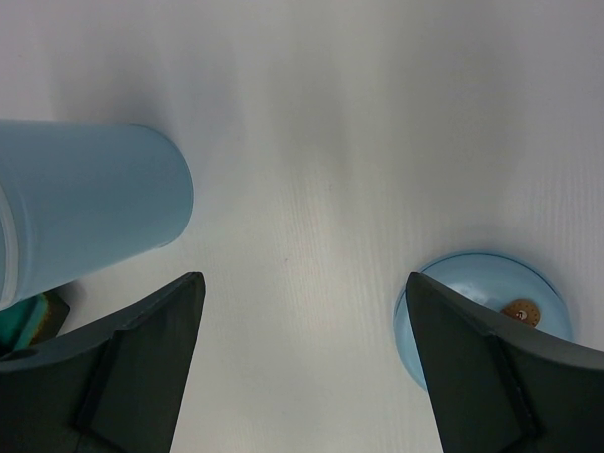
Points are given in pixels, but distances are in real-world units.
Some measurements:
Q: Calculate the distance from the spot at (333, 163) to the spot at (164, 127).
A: Approximately 141 millimeters.
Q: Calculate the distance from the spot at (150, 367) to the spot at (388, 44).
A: Approximately 226 millimeters.
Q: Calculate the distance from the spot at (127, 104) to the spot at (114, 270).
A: Approximately 150 millimeters.
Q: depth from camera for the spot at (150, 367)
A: Approximately 101 millimeters.
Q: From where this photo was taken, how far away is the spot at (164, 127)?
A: Approximately 310 millimeters.
